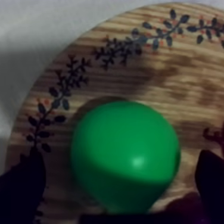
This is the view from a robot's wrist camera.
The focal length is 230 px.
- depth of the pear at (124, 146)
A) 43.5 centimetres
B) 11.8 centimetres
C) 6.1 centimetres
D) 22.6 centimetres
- B)
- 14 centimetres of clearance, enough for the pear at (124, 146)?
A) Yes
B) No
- A)
